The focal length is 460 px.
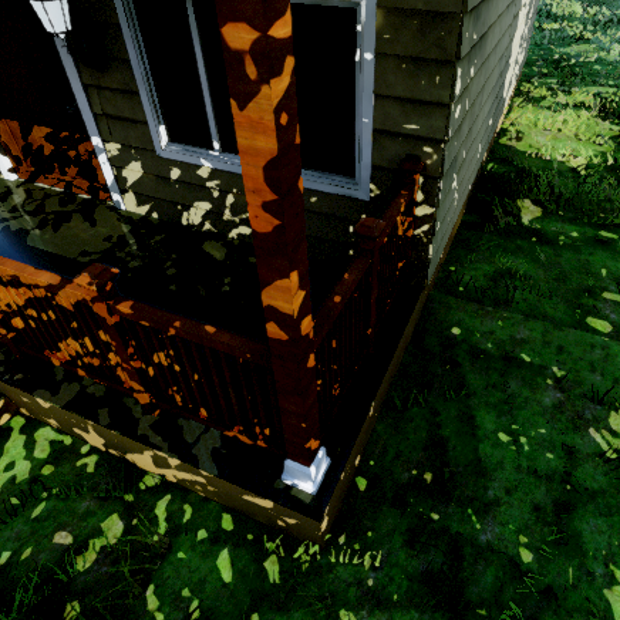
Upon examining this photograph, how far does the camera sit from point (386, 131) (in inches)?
116

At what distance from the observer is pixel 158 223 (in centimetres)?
457

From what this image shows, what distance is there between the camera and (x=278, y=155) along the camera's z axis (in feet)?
4.10

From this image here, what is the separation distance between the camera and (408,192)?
2.97 meters

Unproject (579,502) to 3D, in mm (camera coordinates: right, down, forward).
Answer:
(1655, 1165, 2737)

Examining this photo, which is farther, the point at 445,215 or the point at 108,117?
the point at 108,117

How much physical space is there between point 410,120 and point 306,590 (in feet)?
9.23

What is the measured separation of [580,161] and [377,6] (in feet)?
15.8

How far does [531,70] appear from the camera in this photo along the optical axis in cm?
928

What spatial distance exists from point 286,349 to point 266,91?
3.27 ft

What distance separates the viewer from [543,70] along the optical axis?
30.4 ft

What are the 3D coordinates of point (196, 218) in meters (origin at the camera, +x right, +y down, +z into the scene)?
(-1.05, -0.89, 4.39)

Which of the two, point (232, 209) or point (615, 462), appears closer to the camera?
point (615, 462)

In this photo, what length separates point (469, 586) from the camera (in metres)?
2.51

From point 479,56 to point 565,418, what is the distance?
2714 mm

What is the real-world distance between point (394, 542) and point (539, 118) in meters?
7.34

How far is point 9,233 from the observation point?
4556mm

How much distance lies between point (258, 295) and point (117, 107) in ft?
6.67

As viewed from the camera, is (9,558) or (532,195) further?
(532,195)

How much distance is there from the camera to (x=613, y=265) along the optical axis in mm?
4329

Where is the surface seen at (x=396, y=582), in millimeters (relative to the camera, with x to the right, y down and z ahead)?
(480, 1451, 2561)

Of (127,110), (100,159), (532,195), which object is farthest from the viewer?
(532,195)

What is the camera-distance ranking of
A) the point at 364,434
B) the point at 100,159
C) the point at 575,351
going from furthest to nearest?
the point at 100,159, the point at 575,351, the point at 364,434
